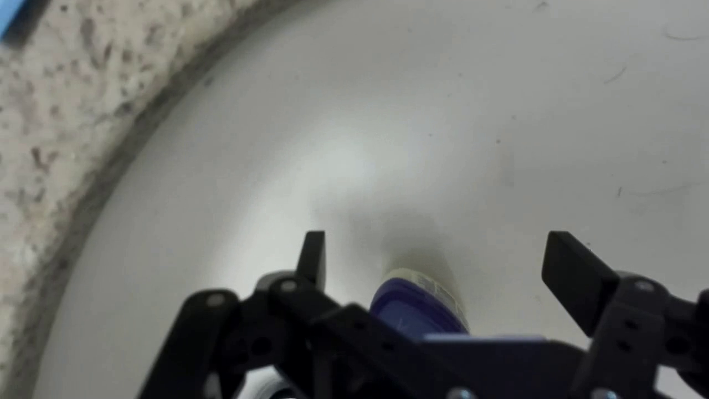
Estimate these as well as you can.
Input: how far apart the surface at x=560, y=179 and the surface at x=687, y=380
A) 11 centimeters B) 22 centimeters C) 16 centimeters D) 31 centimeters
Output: A) 11 centimeters
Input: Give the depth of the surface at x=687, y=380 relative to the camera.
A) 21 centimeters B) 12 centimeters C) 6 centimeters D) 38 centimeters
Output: B) 12 centimeters
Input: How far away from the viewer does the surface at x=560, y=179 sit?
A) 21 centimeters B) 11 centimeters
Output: A) 21 centimeters
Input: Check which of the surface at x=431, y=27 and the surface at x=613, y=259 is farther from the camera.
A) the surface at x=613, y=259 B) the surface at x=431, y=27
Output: A) the surface at x=613, y=259
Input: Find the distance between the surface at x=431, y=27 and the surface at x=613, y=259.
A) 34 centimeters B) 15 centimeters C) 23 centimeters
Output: B) 15 centimeters
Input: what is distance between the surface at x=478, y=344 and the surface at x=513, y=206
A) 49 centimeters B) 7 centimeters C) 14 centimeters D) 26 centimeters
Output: C) 14 centimeters
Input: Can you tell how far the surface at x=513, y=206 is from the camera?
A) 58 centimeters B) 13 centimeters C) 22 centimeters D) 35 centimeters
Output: C) 22 centimeters
